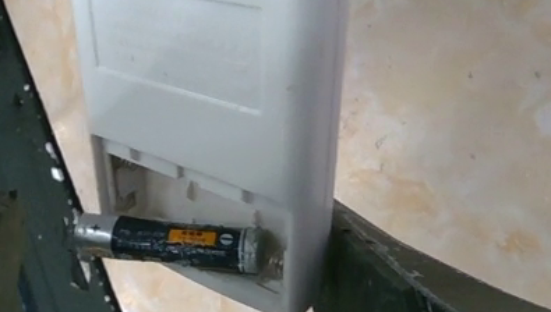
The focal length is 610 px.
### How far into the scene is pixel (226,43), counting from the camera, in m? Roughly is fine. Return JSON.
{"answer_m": 0.10}

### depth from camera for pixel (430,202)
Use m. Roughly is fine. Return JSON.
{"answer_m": 0.29}

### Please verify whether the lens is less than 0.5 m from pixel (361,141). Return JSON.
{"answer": true}

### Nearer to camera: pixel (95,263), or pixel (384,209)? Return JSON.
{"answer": "pixel (384,209)"}

